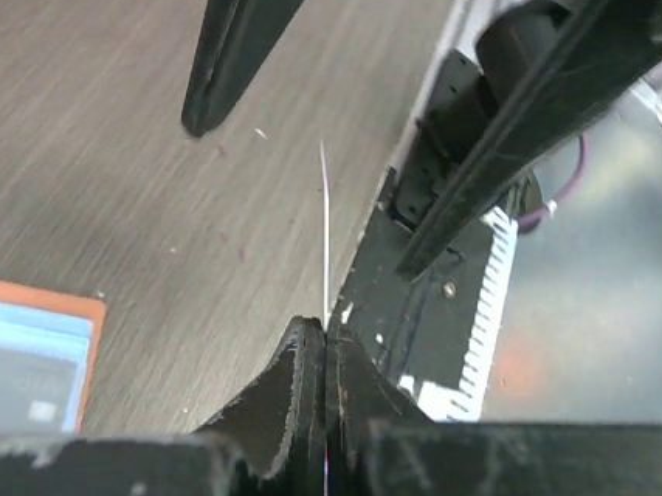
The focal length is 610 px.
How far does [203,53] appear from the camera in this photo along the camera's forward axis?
5.49 inches

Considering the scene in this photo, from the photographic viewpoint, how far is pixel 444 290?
0.45 metres

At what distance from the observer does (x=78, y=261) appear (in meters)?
0.33

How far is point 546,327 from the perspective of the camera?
19.31 inches

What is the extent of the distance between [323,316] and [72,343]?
6.00 inches

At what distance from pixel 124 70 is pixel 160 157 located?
0.207 ft

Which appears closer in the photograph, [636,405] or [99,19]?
[99,19]

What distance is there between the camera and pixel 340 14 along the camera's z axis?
1.668 feet

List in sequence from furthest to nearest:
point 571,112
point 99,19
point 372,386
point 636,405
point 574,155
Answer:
1. point 574,155
2. point 636,405
3. point 99,19
4. point 571,112
5. point 372,386

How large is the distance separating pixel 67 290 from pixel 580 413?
0.38 meters

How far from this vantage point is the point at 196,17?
432mm

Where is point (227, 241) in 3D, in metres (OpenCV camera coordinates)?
(-0.065, -0.004, 0.380)

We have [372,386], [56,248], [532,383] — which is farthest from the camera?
[532,383]

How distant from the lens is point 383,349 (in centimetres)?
40.7

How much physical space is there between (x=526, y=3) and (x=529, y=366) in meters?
0.26

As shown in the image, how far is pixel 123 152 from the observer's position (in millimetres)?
366

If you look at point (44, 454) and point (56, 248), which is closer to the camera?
point (44, 454)

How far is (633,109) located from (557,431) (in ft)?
2.49

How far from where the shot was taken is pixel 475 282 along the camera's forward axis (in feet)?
1.54

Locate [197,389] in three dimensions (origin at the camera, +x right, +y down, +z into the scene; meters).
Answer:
(-0.074, 0.079, 0.336)

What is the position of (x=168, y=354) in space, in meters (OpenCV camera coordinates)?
(-0.090, 0.059, 0.336)

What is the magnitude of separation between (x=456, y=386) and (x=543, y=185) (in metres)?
0.23

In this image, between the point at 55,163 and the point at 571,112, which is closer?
the point at 571,112
